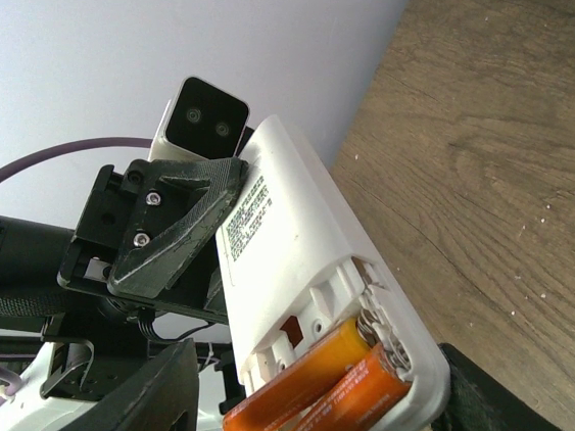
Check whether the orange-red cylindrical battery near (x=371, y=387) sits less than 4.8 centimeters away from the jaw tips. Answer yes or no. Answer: yes
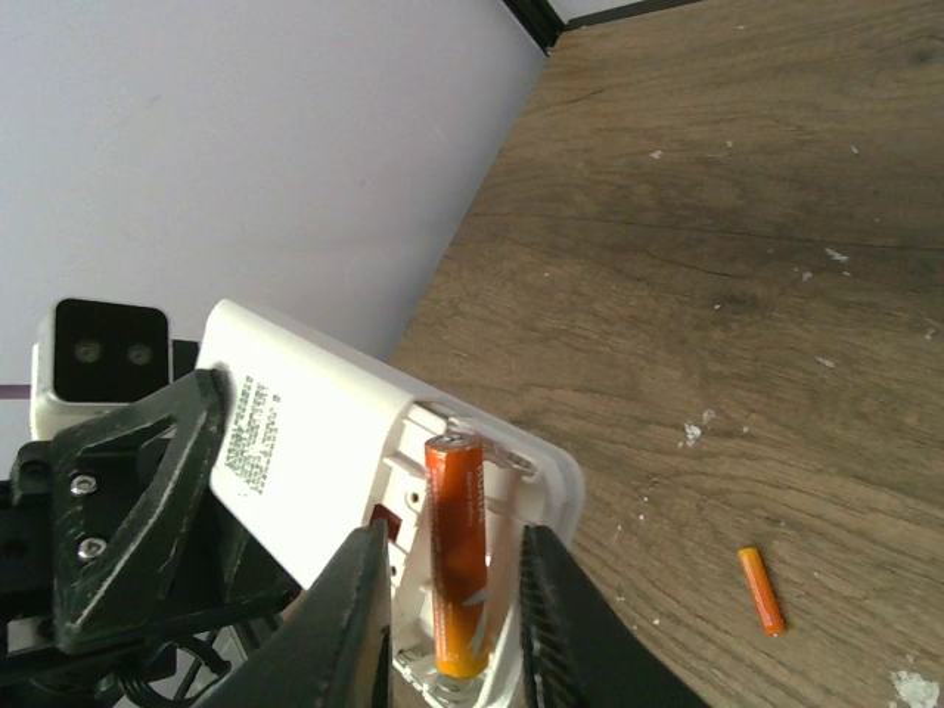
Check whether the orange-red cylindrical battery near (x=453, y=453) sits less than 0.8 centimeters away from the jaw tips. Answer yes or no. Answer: no
